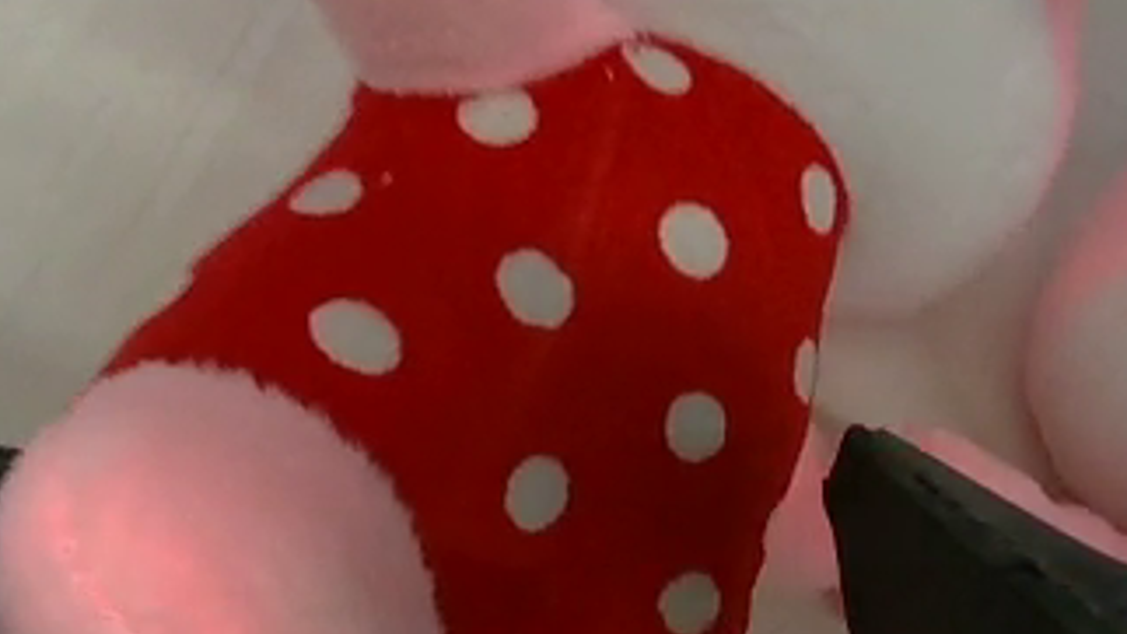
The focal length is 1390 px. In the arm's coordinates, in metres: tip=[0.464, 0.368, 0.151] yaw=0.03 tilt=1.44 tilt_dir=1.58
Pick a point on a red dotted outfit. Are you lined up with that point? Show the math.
Red dotted outfit: pixel (547, 292)
Spot straight below the gripper: (430, 472)
Offset right in the image ≈ 0.009 m
Offset up in the image ≈ 0.011 m
Image right, in the arm's axes = (cos(yaw), sin(yaw)) = (cos(0.03), sin(0.03)) = (1.000, 0.030)
Image up, in the arm's axes = (-sin(yaw), cos(yaw)) = (-0.030, 1.000)
Move = offset right × image right + offset up × image up = 0.009 × (1.000, 0.030) + 0.011 × (-0.030, 1.000) = (0.009, 0.011) m
New position = tip + move = (0.464, 0.368) + (0.009, 0.011) = (0.473, 0.379) m
Distance to move = √(0.009² + 0.011²) = 0.014 m
Lined up (within 0.02 m)? 0.014 < 0.02, so yes
